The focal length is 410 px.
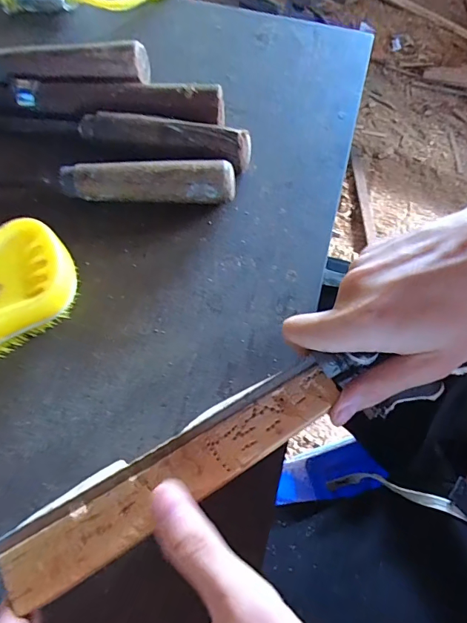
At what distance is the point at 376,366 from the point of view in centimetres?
22.1

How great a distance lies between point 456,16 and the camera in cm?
151.1

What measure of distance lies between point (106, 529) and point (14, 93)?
320 millimetres

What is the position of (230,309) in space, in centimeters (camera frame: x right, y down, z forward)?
(-0.2, -0.1, 27.8)

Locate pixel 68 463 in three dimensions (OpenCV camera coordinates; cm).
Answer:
(-9.4, 8.7, 24.0)

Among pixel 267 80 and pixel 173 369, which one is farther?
pixel 267 80

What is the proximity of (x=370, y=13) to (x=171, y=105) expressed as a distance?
5.526ft

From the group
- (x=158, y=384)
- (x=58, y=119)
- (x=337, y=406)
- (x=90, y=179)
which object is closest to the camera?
(x=337, y=406)

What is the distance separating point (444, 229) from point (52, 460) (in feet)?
0.826

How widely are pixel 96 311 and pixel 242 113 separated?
205mm

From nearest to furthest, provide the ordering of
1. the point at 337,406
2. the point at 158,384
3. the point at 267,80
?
the point at 337,406 < the point at 158,384 < the point at 267,80

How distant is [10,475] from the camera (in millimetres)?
238

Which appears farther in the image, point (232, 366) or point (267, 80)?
point (267, 80)

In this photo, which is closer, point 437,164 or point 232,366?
point 232,366

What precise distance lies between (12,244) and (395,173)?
1283 millimetres

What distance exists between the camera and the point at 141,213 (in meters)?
0.313

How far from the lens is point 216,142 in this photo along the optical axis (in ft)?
0.983

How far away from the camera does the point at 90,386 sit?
10.17 inches

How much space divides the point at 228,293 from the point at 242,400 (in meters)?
0.082

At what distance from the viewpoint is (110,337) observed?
0.272 m

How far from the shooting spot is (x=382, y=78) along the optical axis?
4.806 ft

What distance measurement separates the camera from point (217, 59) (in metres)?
0.379

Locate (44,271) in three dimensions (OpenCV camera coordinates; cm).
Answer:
(-10.9, -2.3, 24.8)
